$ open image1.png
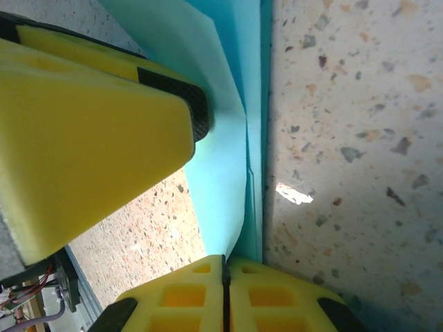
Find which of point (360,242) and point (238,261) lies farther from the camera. Point (238,261)
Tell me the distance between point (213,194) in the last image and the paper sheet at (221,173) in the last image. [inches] 0.4 inches
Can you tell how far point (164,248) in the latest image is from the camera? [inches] 5.3 inches
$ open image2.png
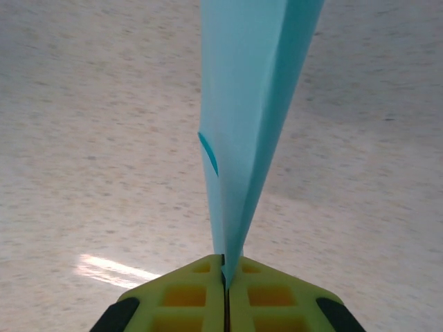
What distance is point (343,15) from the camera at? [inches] 9.7 inches
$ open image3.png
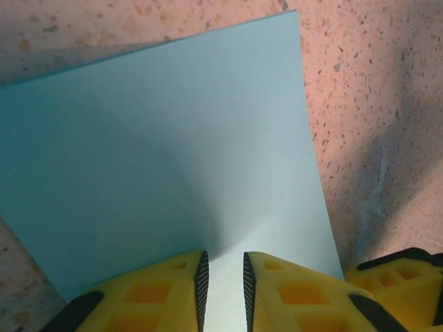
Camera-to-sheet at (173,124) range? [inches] 2.9 inches
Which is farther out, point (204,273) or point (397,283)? Point (397,283)
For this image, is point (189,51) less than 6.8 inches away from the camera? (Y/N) Y
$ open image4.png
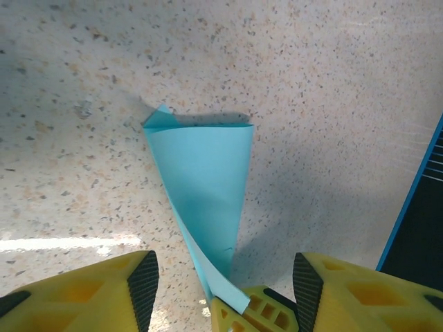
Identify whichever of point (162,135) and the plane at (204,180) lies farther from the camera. The plane at (204,180)
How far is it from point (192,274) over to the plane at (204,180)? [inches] 3.1 inches
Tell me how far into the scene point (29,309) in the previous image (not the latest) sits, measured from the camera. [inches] 2.5 inches
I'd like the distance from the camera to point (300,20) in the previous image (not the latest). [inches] 3.7 inches
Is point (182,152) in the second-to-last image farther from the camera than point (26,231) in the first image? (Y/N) Y
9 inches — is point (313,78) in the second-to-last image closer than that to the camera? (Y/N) Y
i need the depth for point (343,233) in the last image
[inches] 15.3 inches
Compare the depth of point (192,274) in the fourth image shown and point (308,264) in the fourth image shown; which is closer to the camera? Point (308,264) in the fourth image shown
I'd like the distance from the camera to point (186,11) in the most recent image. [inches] 5.4 inches
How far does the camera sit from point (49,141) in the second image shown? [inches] 10.5 inches
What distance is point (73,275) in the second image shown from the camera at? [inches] 10.5 inches
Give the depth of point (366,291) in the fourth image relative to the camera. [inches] 2.8 inches
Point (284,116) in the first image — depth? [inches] 2.7 inches
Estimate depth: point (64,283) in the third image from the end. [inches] 10.6 inches
